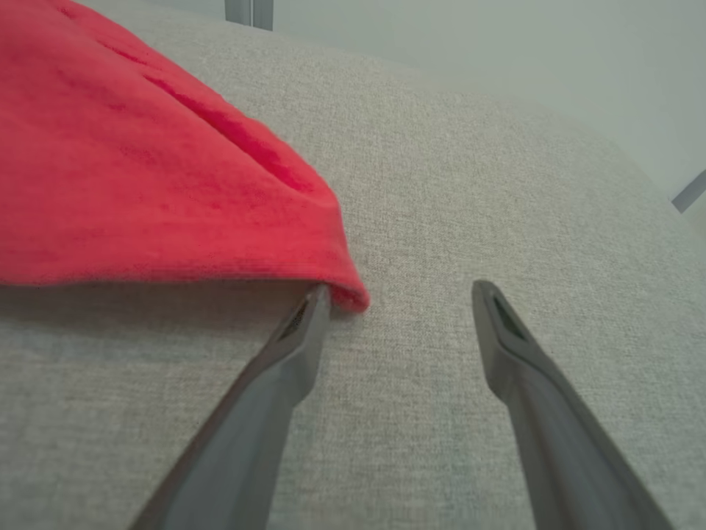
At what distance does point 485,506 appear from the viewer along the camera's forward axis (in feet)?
0.36

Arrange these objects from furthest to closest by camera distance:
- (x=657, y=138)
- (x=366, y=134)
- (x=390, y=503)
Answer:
(x=657, y=138)
(x=366, y=134)
(x=390, y=503)

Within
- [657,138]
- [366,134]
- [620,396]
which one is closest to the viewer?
[620,396]

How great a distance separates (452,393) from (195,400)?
0.282 feet

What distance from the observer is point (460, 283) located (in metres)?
0.16

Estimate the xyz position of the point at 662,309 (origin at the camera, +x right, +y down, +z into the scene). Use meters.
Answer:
(0.173, 0.025, 0.185)

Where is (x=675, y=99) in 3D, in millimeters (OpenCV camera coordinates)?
(589, -305, 592)

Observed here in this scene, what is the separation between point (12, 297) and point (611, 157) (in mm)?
396

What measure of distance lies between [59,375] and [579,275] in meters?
0.22

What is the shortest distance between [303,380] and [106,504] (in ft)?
0.21

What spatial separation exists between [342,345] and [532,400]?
2.91 inches

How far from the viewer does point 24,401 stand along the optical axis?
106 millimetres

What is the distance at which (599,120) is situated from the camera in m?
0.63

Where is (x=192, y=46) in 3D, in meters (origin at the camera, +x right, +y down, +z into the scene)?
(-0.106, -0.145, 0.245)

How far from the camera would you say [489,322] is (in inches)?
3.56

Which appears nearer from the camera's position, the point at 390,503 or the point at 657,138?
the point at 390,503

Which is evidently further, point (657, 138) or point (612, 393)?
point (657, 138)

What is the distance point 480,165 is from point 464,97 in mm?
104

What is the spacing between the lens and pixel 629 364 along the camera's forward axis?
6.14 inches

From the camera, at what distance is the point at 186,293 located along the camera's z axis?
0.13 m

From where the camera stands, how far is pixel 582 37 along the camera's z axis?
0.54m

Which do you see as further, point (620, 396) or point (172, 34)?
point (172, 34)

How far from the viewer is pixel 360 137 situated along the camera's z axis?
0.21 metres
